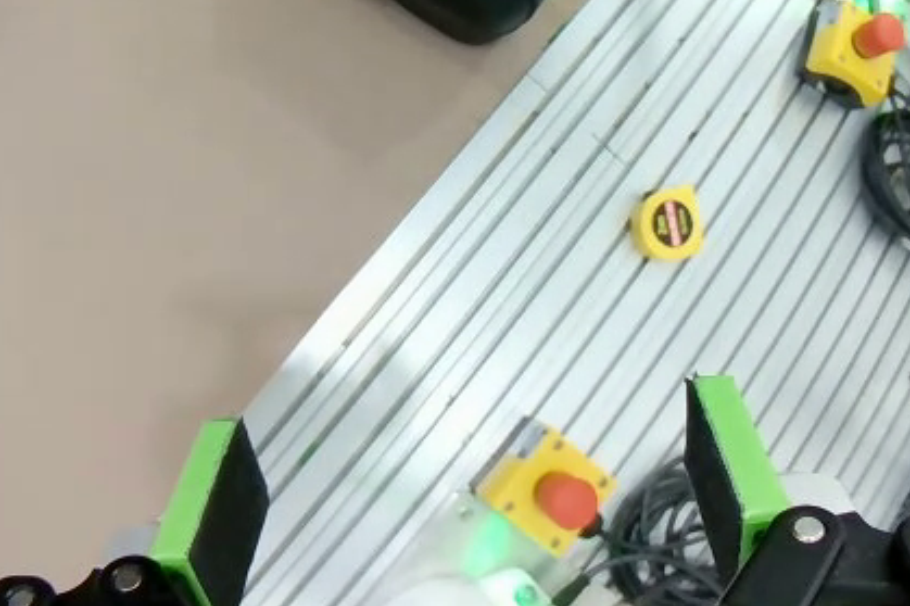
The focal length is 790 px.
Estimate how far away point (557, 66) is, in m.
0.650
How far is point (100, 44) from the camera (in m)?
0.426
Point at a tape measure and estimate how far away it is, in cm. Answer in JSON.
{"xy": [667, 224], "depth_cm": 63.8}
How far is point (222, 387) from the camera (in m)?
0.422
